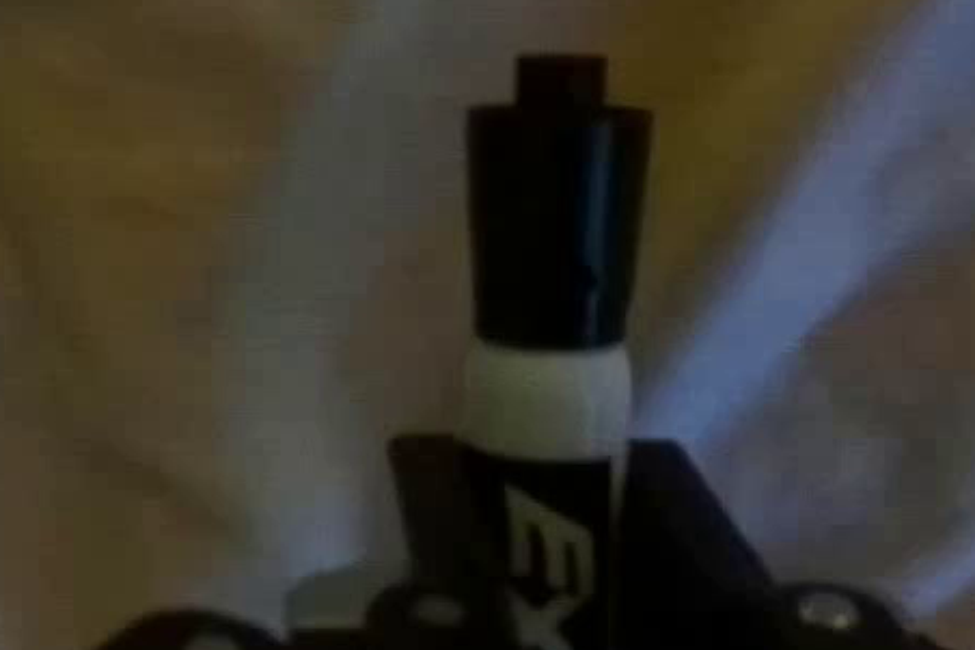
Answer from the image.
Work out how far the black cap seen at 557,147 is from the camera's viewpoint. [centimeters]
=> ~14.4 centimeters.
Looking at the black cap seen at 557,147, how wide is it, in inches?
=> ~0.6 inches.
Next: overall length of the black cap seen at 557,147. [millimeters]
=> ~28 millimeters.
